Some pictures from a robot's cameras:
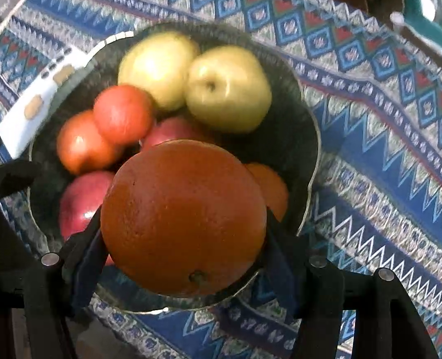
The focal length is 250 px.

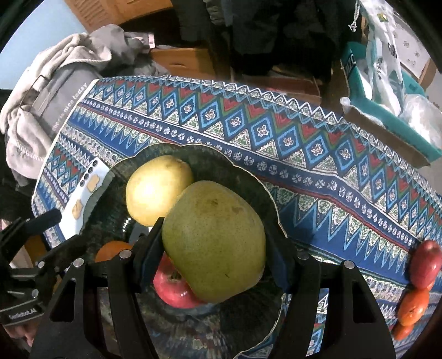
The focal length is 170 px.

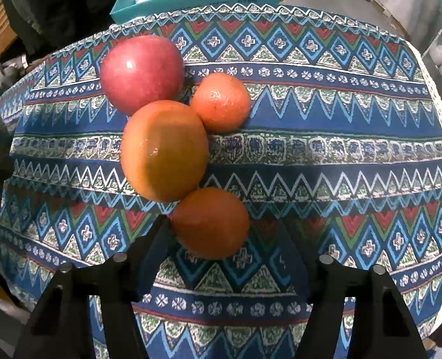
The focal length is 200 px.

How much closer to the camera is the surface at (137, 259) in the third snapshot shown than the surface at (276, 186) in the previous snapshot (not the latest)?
98 millimetres.
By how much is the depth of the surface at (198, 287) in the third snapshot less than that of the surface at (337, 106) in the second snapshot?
164 millimetres.
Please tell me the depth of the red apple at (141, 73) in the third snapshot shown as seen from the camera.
About 111 millimetres.
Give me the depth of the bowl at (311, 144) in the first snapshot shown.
About 156 millimetres.
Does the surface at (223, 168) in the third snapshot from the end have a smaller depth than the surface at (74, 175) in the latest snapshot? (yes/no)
Yes.
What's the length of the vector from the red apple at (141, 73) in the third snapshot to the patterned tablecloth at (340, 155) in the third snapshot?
About 166 millimetres.
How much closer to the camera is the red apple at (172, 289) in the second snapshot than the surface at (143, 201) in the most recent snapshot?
42 millimetres.
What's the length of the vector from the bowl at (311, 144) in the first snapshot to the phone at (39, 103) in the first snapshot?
About 297 millimetres.
